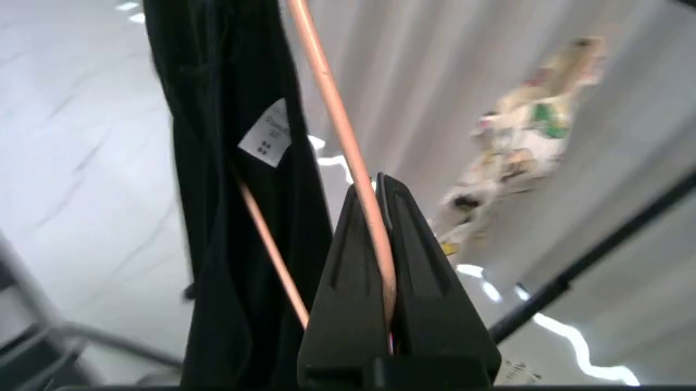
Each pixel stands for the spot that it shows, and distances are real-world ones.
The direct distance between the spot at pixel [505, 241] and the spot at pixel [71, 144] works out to 66.8 inches.
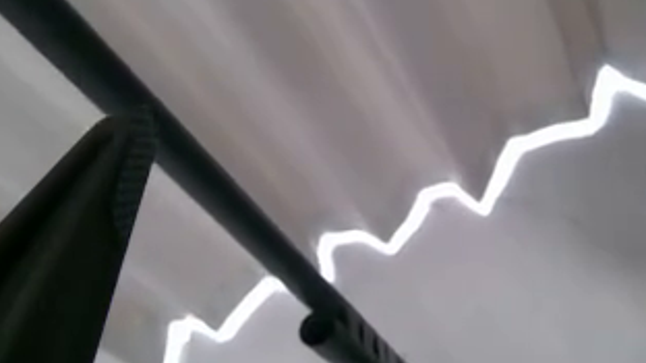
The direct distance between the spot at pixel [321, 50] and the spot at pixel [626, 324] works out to 26.1 inches.
